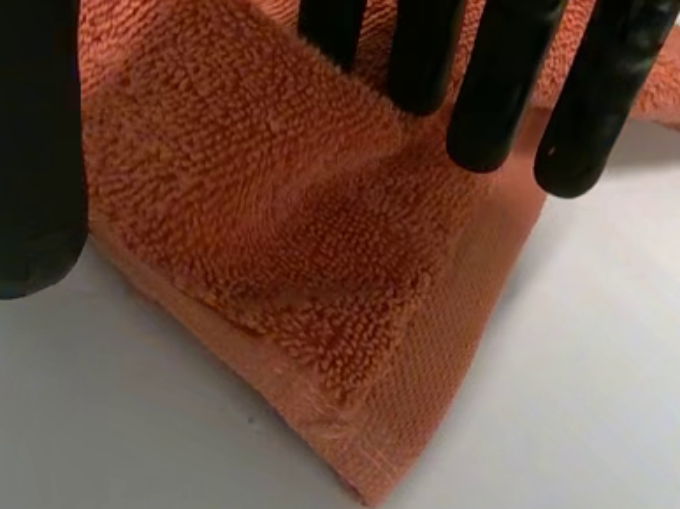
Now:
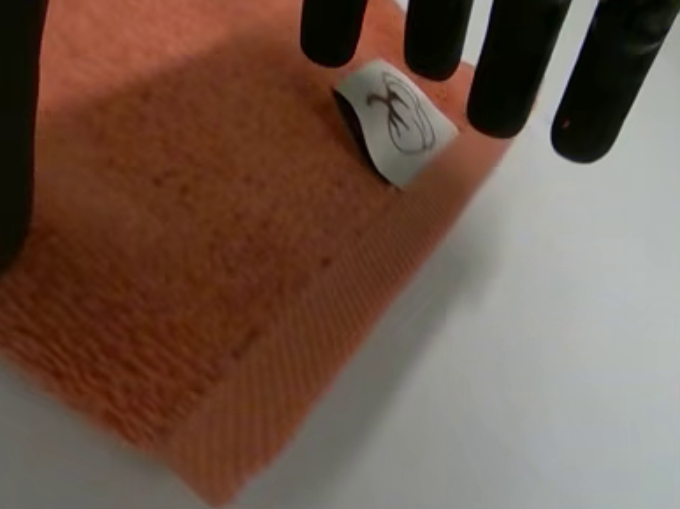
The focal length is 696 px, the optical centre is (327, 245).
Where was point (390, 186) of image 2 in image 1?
moved
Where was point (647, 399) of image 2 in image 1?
out of view
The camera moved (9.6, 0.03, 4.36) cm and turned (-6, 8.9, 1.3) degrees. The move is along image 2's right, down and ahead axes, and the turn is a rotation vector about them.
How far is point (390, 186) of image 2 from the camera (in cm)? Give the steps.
In image 1: it moved, so can't triangulate
Estimated depth ≈ 20.2 cm
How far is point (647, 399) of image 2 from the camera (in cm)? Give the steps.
In image 1: out of view, so can't triangulate
Estimated depth ≈ 21.0 cm
